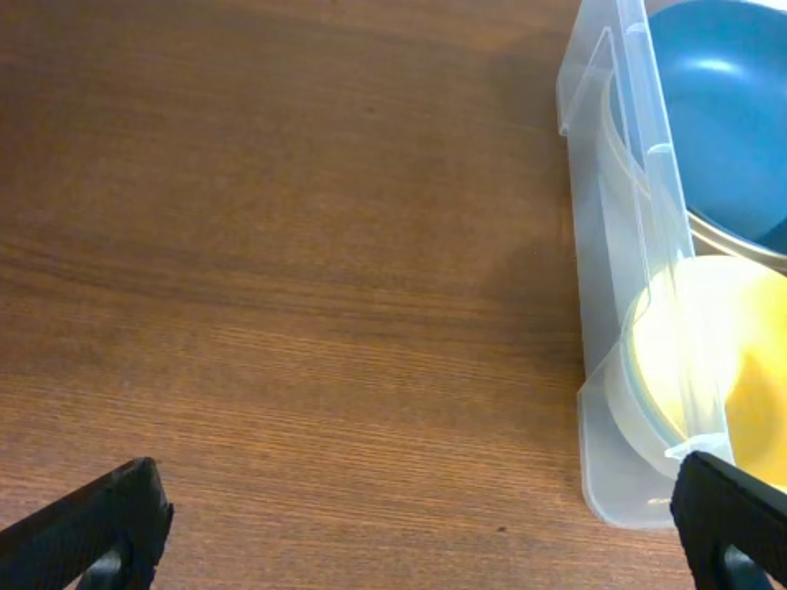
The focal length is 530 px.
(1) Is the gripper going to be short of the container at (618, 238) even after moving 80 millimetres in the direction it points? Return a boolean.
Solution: True
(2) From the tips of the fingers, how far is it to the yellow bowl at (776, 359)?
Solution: I'd put it at 279 millimetres.
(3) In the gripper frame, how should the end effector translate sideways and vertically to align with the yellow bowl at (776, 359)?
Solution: Shift 195 millimetres to the right and 89 millimetres down.
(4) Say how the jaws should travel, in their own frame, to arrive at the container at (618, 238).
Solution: The hand-frame displacement from the fingertips to the container at (618, 238) is 104 millimetres to the right, 25 millimetres down and 199 millimetres forward.
